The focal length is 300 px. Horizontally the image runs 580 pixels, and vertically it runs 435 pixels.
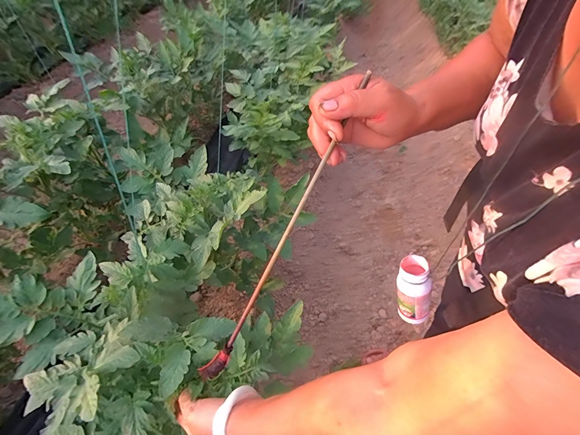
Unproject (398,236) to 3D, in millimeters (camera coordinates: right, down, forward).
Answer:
(530, 91, 1480)

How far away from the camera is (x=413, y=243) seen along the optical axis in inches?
57.02

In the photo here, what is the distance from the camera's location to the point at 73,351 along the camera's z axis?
54.9 cm

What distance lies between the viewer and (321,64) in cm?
112.5

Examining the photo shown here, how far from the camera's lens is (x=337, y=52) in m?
1.127

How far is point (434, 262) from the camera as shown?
1.374 metres

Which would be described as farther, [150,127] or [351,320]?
[150,127]

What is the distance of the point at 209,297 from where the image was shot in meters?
1.063

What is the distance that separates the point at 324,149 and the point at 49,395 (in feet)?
1.666

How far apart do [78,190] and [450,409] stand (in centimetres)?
109.2

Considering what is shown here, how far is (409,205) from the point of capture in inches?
63.66

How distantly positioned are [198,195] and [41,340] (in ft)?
1.298

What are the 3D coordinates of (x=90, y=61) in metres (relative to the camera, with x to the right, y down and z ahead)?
(-0.779, -0.611, 1.184)

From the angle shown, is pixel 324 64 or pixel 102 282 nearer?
pixel 102 282

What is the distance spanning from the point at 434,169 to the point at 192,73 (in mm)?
1365

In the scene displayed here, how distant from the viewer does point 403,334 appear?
3.759 feet

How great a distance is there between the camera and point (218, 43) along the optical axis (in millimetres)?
1682

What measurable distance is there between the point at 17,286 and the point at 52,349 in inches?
5.14

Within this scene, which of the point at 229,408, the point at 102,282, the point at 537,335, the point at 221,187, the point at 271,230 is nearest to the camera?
the point at 537,335

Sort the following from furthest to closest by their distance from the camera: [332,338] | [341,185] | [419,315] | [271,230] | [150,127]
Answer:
[150,127], [341,185], [332,338], [271,230], [419,315]

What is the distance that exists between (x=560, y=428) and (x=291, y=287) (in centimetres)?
102.9

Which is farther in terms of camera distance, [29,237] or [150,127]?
[150,127]

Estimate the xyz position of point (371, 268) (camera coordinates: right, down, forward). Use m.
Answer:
(0.361, 0.226, 1.343)
